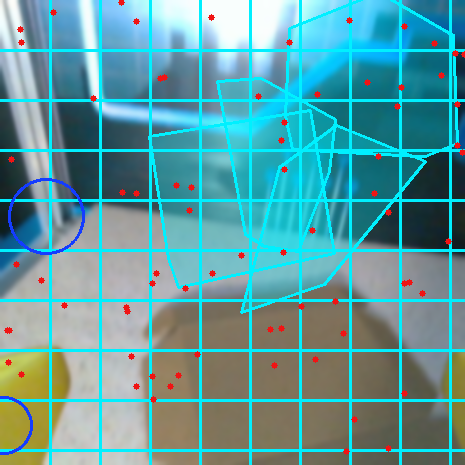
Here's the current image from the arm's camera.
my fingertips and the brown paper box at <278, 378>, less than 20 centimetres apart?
no

